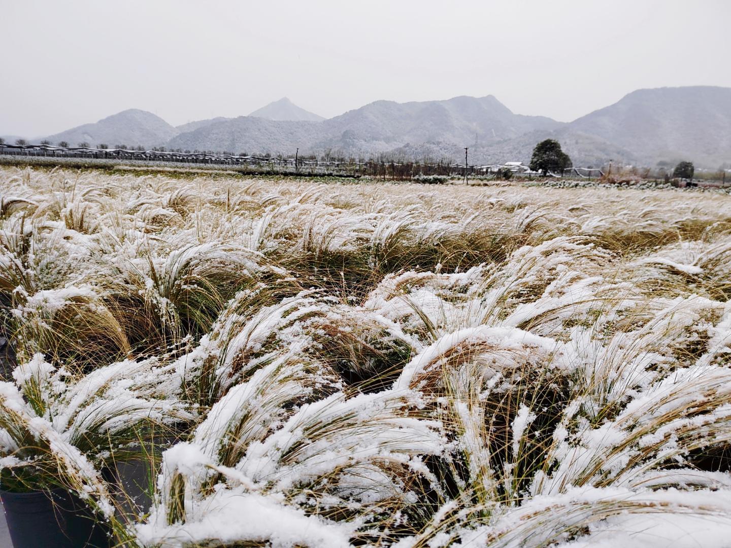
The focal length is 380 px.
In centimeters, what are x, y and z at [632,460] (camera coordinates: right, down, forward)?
(60, 42, 86)

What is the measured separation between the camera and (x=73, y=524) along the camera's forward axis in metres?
1.12

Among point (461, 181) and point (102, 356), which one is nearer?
point (102, 356)

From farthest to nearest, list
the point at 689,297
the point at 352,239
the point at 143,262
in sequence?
the point at 352,239, the point at 143,262, the point at 689,297

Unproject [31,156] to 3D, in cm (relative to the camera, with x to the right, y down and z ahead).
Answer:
(-3322, -1168, 3781)

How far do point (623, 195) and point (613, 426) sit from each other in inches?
470

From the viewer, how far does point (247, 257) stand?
2.32 metres

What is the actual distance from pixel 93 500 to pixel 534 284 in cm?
215

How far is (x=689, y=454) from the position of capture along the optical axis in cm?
103

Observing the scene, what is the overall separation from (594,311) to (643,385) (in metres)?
0.50

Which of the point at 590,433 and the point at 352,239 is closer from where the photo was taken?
the point at 590,433

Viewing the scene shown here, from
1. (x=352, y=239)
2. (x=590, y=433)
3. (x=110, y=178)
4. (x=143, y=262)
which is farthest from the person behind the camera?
(x=110, y=178)

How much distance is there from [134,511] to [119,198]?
16.9 ft

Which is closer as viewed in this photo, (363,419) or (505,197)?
(363,419)

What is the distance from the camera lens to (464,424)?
96 cm

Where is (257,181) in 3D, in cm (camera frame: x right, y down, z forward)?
(-332, -284, 1165)

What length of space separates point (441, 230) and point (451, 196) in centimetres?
472

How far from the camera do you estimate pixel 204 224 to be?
11.4 ft

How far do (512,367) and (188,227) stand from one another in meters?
3.02

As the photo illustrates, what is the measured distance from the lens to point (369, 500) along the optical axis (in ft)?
2.98

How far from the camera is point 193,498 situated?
0.77 m

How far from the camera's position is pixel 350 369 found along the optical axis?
168cm

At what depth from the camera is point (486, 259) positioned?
3.22 m
